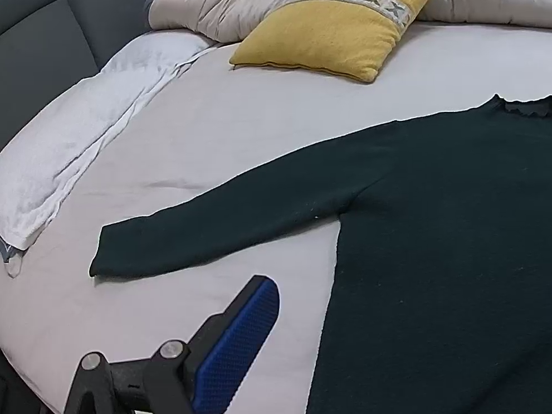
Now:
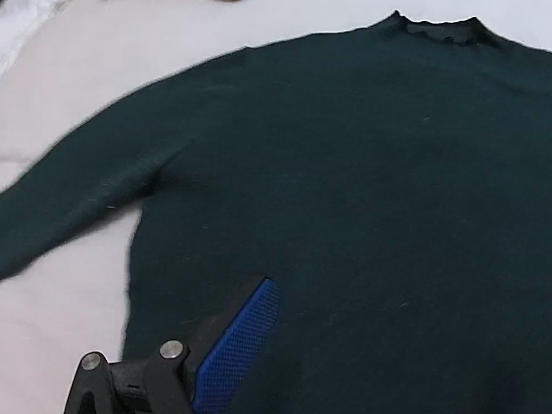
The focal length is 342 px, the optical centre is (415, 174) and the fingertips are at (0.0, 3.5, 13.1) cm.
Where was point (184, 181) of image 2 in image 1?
[372, 205]
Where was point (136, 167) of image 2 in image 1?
[335, 195]
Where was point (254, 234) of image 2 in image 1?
[427, 234]
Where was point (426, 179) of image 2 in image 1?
[527, 204]
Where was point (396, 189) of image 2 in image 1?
[509, 210]
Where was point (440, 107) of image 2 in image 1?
[533, 161]
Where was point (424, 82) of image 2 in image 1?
[521, 145]
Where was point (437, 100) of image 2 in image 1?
[530, 157]
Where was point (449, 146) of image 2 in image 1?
[540, 185]
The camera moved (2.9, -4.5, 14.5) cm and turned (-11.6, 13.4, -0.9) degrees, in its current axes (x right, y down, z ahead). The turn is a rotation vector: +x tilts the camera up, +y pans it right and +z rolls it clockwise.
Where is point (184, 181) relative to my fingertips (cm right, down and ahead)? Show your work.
Same point in image 1: (372, 205)
Lens distortion: too large to triangulate
Depth: about 19.2 cm
Right of the camera: about -15.6 cm
Down from the camera: about 0.5 cm
Offset = (right, down, depth) - fingertips = (-15.6, 0.5, 19.2) - (0.0, 3.5, 13.1) = (-15.6, -3.0, 6.1) cm
Would closing now pinch that exact spot? no
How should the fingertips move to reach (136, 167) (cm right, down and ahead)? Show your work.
Same point in image 1: (335, 195)
Lens distortion: too large to triangulate
Depth: about 18.8 cm
Right of the camera: about -20.3 cm
Down from the camera: about -0.5 cm
Offset = (right, down, depth) - fingertips = (-20.3, -0.5, 18.8) - (0.0, 3.5, 13.1) = (-20.3, -4.0, 5.7) cm
Would closing now pinch that exact spot? no
